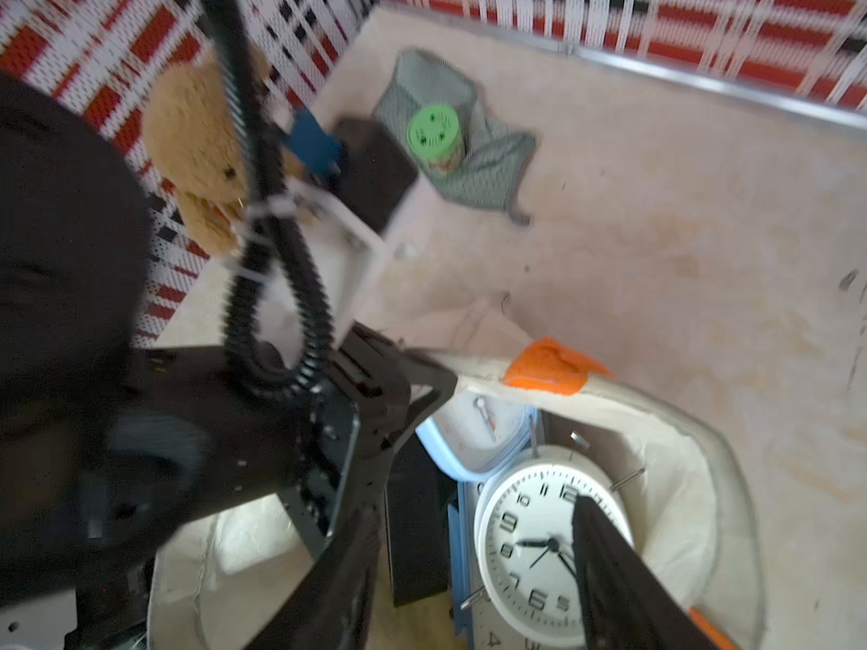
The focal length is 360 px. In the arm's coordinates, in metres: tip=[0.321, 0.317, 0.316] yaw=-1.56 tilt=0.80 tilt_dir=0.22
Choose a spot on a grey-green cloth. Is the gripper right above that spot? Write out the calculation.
Grey-green cloth: pixel (486, 163)
Going straight down, the gripper lands at: (531, 469)
Gap right in the picture ≈ -0.042 m
Gap up in the picture ≈ 0.345 m
Picture right, in the arm's axes = (cos(yaw), sin(yaw)) = (cos(-1.56), sin(-1.56)) = (0.011, -1.000)
Picture up, in the arm's axes = (-sin(yaw), cos(yaw)) = (1.000, 0.011)
Move = gap right × picture right + gap up × picture up = -0.042 × (0.011, -1.000) + 0.345 × (1.000, 0.011) = (0.345, 0.046) m
New position = tip + move = (0.321, 0.317) + (0.345, 0.046) = (0.666, 0.363) m
Length of the move = √(0.345² + 0.046²) = 0.348 m
Lined up (within 0.02 m)? 0.348 ≥ 0.02, so no
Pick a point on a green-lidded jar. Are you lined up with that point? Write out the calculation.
Green-lidded jar: pixel (435, 135)
Going straight down, the gripper lands at: (531, 469)
Gap right in the picture ≈ -0.099 m
Gap up in the picture ≈ 0.362 m
Picture right, in the arm's axes = (cos(yaw), sin(yaw)) = (cos(-1.56), sin(-1.56)) = (0.011, -1.000)
Picture up, in the arm's axes = (-sin(yaw), cos(yaw)) = (1.000, 0.011)
Move = gap right × picture right + gap up × picture up = -0.099 × (0.011, -1.000) + 0.362 × (1.000, 0.011) = (0.361, 0.103) m
New position = tip + move = (0.321, 0.317) + (0.361, 0.103) = (0.682, 0.420) m
Length of the move = √(0.361² + 0.103²) = 0.375 m
Lined up (within 0.02 m)? 0.375 ≥ 0.02, so no
